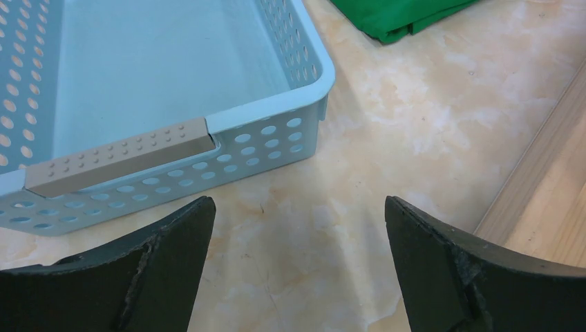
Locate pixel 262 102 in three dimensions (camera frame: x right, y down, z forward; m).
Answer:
(-0.017, -0.031, 0.143)

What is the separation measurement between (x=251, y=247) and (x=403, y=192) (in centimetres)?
10.6

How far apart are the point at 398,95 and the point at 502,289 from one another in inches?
7.54

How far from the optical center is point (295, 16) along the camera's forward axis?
0.172m

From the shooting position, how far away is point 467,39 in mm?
254

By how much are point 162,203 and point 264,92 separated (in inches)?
4.56

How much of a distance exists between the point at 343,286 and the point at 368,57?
0.184 metres

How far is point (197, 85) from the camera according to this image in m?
0.254

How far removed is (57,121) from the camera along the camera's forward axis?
246 millimetres

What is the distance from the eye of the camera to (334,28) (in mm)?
274

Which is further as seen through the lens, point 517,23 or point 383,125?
point 517,23

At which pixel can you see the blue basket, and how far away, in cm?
(276, 114), 14.2 cm

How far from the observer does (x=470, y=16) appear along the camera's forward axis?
0.878ft

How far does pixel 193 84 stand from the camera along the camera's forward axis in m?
0.254

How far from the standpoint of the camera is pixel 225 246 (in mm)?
192

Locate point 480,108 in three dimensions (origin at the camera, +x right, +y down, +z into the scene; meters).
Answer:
(0.137, -0.043, 0.222)

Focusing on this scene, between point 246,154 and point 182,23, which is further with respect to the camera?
point 182,23

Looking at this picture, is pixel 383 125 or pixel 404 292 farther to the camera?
pixel 383 125
